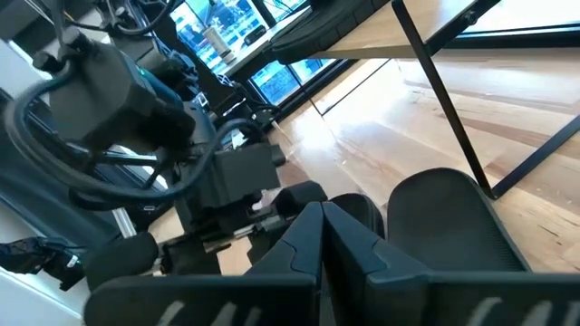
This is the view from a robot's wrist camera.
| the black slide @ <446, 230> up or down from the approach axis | down |
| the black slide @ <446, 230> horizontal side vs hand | right |
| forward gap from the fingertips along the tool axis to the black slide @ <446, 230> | 0.08 m |
